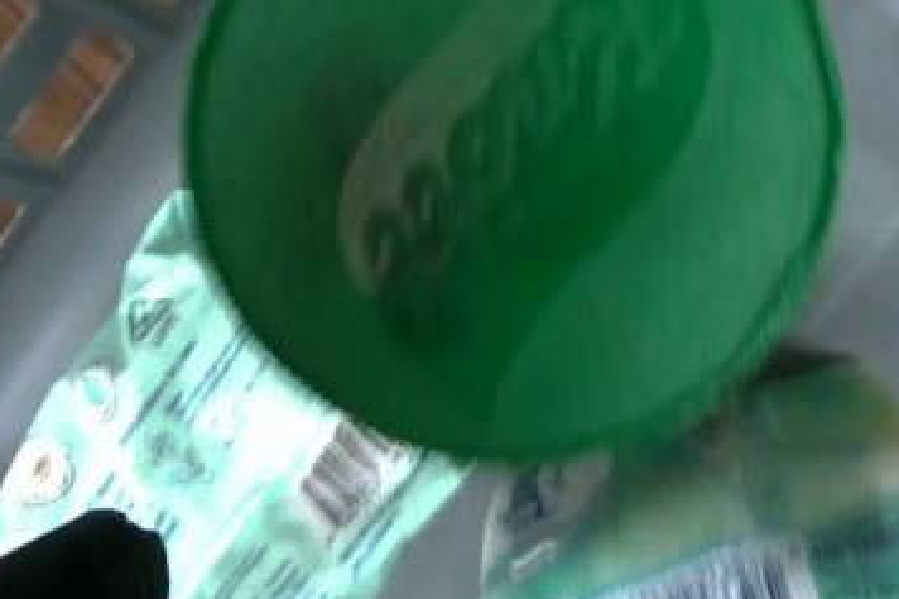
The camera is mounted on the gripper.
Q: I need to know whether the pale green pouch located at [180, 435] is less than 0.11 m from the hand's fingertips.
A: Yes.
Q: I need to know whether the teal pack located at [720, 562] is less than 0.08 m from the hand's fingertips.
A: Yes.
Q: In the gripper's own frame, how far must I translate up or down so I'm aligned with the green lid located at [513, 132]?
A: Up: 0.049 m.
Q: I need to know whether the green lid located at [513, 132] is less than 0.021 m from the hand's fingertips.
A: No.
